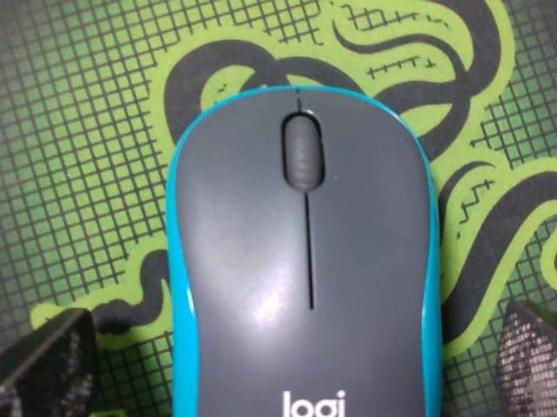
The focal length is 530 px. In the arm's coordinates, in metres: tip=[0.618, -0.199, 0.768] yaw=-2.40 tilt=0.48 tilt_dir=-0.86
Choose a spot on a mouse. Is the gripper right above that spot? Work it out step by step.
Mouse: pixel (305, 261)
Where the gripper would land: (290, 341)
Gap right in the picture ≈ 0.001 m
Gap up in the picture ≈ 0.019 m
Picture right, in the arm's axes = (cos(yaw), sin(yaw)) = (cos(-2.40), sin(-2.40)) = (-0.737, -0.675)
Picture up, in the arm's axes = (-sin(yaw), cos(yaw)) = (0.675, -0.737)
Move = gap right * picture right + gap up * picture up = 0.001 * (-0.737, -0.675) + 0.019 * (0.675, -0.737) = (0.012, -0.015) m
Goal = tip + move = (0.618, -0.199) + (0.012, -0.015) = (0.630, -0.214) m
Distance to move = sqrt(0.012^2 + (-0.015)^2) = 0.019 m
Lined up (within 0.02 m)? 0.019 < 0.02, so yes
